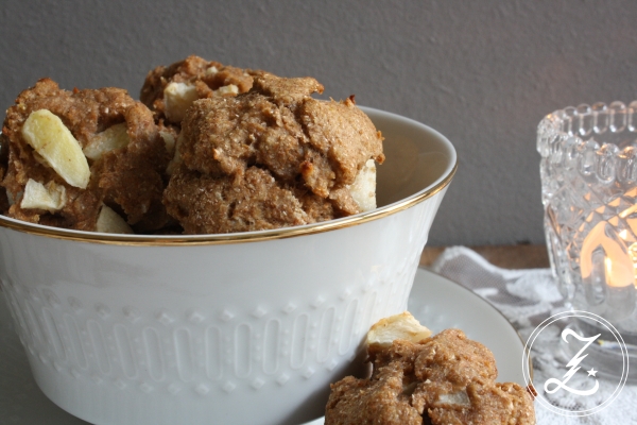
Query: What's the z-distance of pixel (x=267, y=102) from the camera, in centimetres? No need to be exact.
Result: About 32 centimeters.
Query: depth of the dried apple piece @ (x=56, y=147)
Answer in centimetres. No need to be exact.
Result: About 32 centimeters.
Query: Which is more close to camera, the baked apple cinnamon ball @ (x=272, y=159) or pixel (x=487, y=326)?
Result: The baked apple cinnamon ball @ (x=272, y=159).
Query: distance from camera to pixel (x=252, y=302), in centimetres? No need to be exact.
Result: About 31 centimeters.
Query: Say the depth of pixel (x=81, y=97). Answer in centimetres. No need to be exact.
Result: About 34 centimeters.
